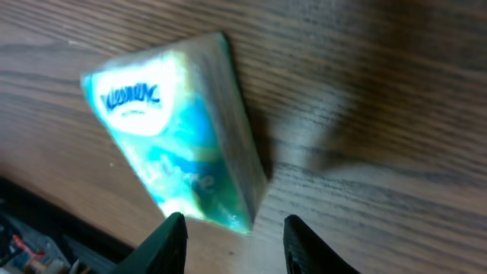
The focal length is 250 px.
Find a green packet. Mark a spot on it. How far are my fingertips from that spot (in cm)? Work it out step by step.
Where the fingertips would meet: pixel (240, 226), depth ~ 9.5 cm
Green packet: pixel (164, 100), depth ~ 7.5 cm
Ahead = object depth - fingertip depth = 7.5 - 9.5 = -2.0 cm
Right of the fingertips ~ -2.3 cm
Down from the fingertips ~ -4.6 cm
Straight-line distance = sqrt(ahead**2 + right**2 + down**2) = sqrt((-2.0)**2 + (-2.3)**2 + (-4.6)**2) = 5.5 cm
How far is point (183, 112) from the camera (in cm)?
7.6
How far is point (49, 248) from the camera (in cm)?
25.9
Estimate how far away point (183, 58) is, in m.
0.071
